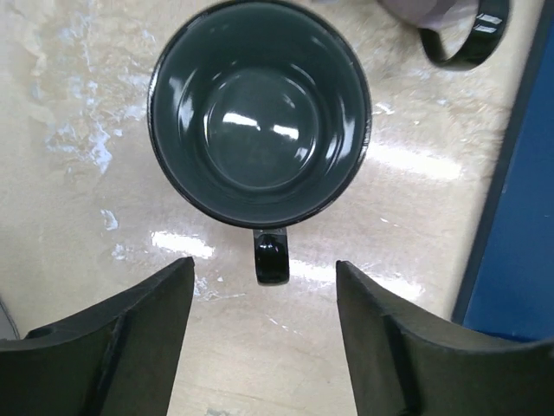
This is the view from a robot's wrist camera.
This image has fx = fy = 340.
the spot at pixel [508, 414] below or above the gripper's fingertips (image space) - below
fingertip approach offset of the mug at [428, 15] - 12.7 cm
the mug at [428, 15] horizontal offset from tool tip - right: 9.1 cm
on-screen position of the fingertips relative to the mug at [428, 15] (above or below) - below
